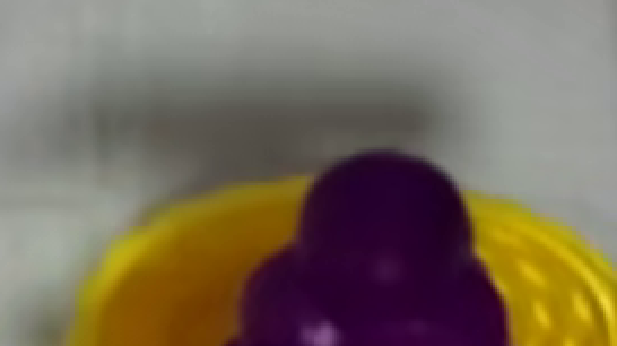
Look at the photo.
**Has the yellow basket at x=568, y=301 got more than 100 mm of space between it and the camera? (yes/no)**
Yes.

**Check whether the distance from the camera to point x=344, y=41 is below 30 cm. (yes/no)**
No.

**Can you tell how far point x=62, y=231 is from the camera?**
34.5 cm.

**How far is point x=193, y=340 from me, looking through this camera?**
24.1 cm.

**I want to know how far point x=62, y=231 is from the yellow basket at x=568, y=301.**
19.8 cm.

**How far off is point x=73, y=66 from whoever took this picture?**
35.7 cm.

